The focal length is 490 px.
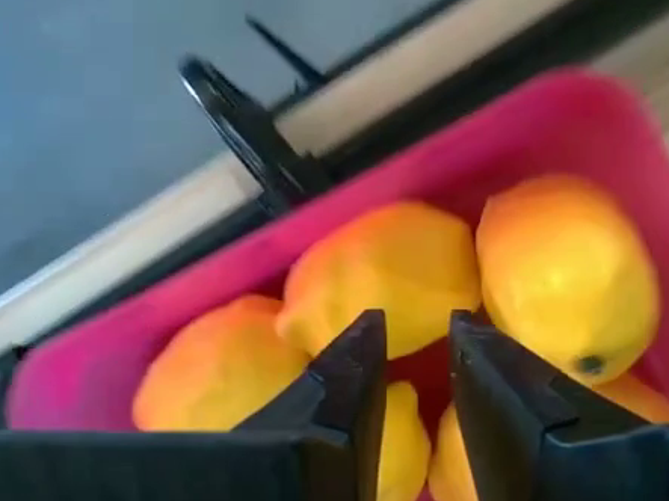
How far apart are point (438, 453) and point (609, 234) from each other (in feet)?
0.261

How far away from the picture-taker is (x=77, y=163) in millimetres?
1142

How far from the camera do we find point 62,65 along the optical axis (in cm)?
117.3

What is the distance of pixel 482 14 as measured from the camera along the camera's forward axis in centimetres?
17.5

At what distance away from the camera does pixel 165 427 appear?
154 mm

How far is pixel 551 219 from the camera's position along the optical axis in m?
0.125

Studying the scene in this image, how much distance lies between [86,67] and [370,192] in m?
1.235

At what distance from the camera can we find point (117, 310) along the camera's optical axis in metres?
0.143

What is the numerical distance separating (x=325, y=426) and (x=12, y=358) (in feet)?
0.580

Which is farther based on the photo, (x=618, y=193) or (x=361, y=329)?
(x=618, y=193)

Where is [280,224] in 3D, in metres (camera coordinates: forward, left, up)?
(0.128, 0.014, 0.007)

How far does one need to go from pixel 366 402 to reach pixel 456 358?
33 millimetres

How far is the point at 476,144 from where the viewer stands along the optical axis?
0.406 feet

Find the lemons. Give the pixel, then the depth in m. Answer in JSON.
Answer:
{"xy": [565, 276], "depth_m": 0.119}

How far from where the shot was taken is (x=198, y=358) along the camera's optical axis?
0.506ft

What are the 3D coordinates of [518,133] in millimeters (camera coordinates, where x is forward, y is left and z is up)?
(124, -48, 31)

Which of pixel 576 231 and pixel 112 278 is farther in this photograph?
pixel 112 278
